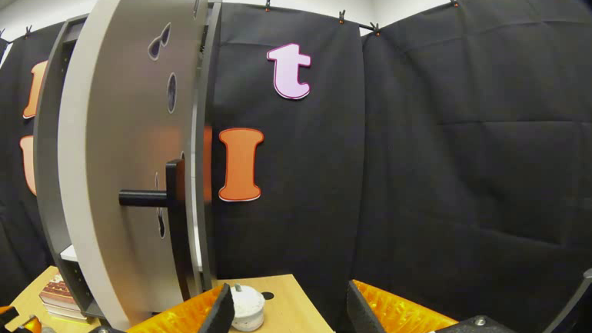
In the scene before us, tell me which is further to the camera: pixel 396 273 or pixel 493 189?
pixel 396 273

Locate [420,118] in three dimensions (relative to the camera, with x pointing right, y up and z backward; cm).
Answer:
(21.8, 9.6, -38.4)

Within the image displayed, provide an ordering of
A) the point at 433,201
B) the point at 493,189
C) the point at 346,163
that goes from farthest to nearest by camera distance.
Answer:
the point at 346,163 → the point at 433,201 → the point at 493,189

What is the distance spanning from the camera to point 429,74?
356mm

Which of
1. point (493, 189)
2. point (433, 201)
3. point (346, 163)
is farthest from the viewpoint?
point (346, 163)

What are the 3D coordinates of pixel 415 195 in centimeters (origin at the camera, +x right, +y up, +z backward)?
(20.7, -5.5, -38.5)

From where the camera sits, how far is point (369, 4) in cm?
70.8

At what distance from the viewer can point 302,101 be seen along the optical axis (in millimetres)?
445

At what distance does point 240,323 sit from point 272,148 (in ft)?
1.055

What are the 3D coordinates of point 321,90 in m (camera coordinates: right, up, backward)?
(0.052, 0.169, -0.458)

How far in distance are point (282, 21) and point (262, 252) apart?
528 millimetres

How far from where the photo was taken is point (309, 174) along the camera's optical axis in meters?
0.458

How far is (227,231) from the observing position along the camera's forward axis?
1.358ft

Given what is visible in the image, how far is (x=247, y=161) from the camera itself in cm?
41.6

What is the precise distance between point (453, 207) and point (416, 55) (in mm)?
311

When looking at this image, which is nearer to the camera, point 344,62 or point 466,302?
point 466,302

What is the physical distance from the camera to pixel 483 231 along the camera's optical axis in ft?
0.845

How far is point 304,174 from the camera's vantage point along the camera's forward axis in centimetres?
45.5

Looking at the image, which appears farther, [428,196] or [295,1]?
[295,1]

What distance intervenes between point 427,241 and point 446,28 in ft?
1.354

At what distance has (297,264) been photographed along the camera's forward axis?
463 mm

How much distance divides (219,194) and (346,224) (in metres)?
0.267

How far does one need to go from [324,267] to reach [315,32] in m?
0.568
